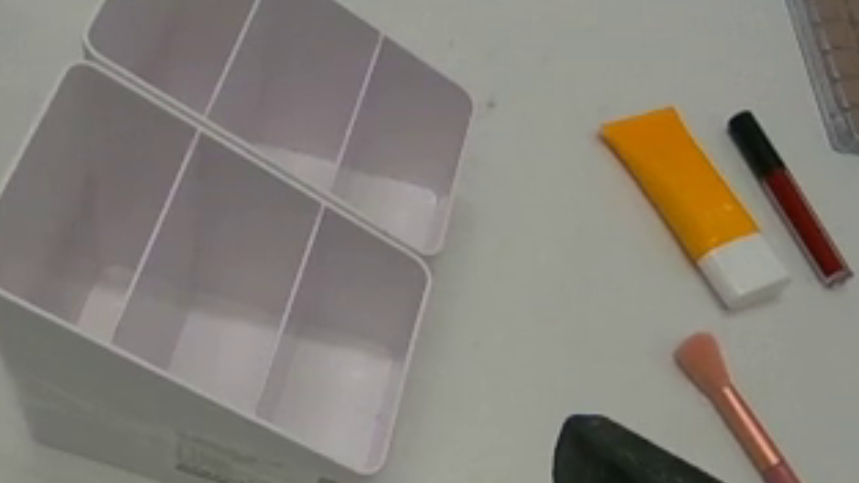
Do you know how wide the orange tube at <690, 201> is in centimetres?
3.9 cm, roughly.
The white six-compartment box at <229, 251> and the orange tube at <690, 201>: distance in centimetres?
~23.1 cm
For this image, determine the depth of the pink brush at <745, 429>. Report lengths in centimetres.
The camera is 46.5 cm from the pink brush at <745, 429>.
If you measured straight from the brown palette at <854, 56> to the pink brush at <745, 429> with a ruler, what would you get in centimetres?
Straight line: 24.9 cm.
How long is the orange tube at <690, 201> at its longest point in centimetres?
close to 11.5 cm
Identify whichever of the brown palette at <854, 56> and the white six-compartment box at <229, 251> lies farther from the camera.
I'd go with the brown palette.
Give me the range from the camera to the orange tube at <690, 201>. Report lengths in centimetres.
Roughly 51.4 cm from the viewpoint.
